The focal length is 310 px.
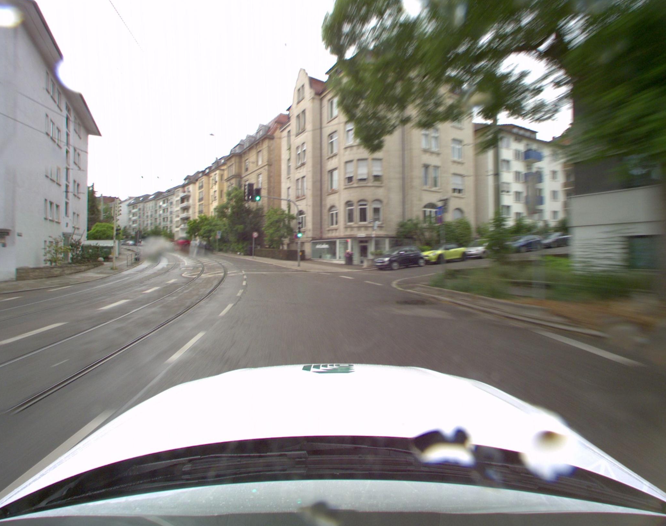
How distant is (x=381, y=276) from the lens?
17004 millimetres

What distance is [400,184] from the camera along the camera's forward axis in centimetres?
2941

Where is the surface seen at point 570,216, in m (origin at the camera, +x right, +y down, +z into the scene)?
(10.15, -1.98, 13.59)

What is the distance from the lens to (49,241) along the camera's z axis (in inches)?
831

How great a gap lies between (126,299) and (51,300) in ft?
9.51

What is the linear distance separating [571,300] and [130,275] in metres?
21.1

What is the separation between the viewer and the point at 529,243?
27.2 m

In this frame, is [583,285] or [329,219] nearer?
[583,285]

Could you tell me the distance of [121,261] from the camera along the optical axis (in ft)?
93.6

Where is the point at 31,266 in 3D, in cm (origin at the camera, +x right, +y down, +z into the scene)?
(-1784, 19, 1800)

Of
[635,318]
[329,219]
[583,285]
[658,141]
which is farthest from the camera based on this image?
[329,219]

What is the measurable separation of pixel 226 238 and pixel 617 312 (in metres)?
49.0

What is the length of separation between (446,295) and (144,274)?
18247 mm

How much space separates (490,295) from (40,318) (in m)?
11.4

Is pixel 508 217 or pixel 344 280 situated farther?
pixel 508 217

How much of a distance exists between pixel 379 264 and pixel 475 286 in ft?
35.6

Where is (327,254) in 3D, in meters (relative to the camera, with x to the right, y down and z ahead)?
(-0.63, -0.90, 32.08)

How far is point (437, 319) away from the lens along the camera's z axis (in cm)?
671

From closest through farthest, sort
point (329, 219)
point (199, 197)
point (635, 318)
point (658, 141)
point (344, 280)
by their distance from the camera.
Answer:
point (658, 141) < point (635, 318) < point (344, 280) < point (329, 219) < point (199, 197)

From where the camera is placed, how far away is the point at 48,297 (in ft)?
37.6

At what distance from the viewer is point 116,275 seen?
18862 mm

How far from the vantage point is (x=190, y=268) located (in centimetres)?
2306

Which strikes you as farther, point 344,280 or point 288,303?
point 344,280
